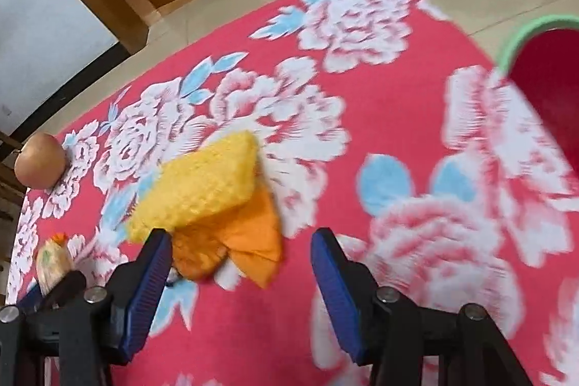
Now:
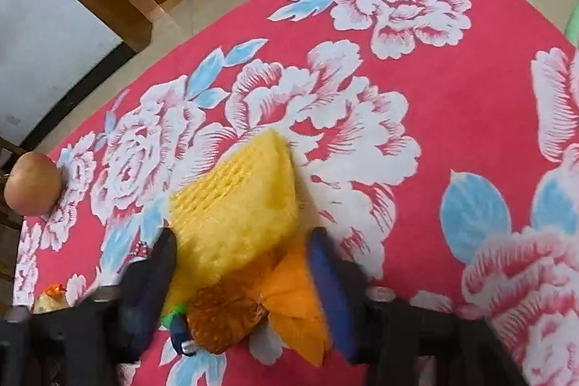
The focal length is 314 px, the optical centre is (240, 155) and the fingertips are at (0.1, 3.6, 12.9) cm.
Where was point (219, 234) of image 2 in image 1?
[197, 196]
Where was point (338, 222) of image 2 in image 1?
[283, 185]
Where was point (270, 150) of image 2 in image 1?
[242, 141]
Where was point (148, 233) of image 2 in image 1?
[143, 197]
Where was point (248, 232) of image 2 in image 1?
[219, 195]
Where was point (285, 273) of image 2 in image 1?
[243, 221]
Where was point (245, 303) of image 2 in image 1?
[213, 242]
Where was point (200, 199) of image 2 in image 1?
[185, 173]
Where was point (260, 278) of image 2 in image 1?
[225, 224]
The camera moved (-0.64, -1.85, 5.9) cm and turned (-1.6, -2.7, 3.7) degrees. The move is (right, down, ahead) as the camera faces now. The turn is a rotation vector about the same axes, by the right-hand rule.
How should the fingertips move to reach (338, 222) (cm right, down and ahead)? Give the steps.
Same point in image 1: (283, 185)
Lens distortion: small
Without the rotation = (283, 185) rotated by (1.6, 2.7, -3.7) degrees = (300, 173)
Disparity in y = 173 - 222 = -49 px
Pixels from centre = 173 - 155 = 18 px
Depth = (focal length × move down - pixels from centre × move ahead) / disparity = (314 × (-1.85) - 18 × 5.9) / (-49) = (-580.9 - 106.2) / (-49) = -687.1 / (-49) = 14.0 cm
Right of the camera ≈ 4.6 cm
Down from the camera ≈ 3.2 cm
From the fingertips = (right, down, depth) - fingertips = (4.6, 3.2, 14.0) - (0.1, 3.6, 12.9) = (4.5, -0.4, 1.1) cm
Is that point where the fingertips would close? maybe
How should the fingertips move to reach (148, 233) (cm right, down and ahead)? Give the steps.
Same point in image 1: (143, 197)
Lens distortion: small
Without the rotation = (143, 197) rotated by (1.6, 2.7, -3.7) degrees = (162, 193)
Disparity in y = 193 - 233 = -40 px
Pixels from centre = 193 - 155 = 38 px
Depth = (focal length × move down - pixels from centre × move ahead) / disparity = (314 × (-1.85) - 38 × 5.9) / (-40) = (-580.9 - 224.2) / (-40) = -805.1 / (-40) = 20.1 cm
Right of the camera ≈ -6.2 cm
Down from the camera ≈ 5.3 cm
From the fingertips = (right, down, depth) - fingertips = (-6.2, 5.3, 20.1) - (0.1, 3.6, 12.9) = (-6.3, 1.7, 7.2) cm
Is that point where the fingertips would close? no
